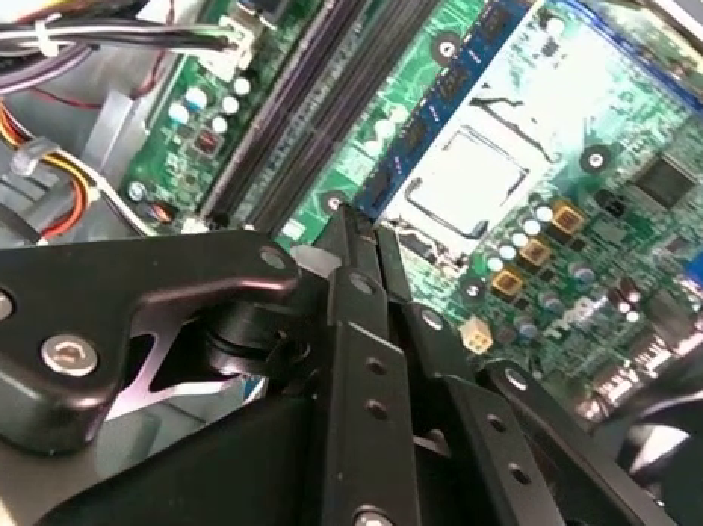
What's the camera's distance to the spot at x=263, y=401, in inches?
about 3.4 in

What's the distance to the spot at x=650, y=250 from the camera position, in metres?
about 0.265 m

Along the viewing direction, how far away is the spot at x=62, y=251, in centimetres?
about 8.8 cm

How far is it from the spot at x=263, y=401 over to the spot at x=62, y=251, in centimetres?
about 3.8 cm

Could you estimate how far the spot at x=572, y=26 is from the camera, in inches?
about 8.7 in

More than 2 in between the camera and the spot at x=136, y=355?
yes

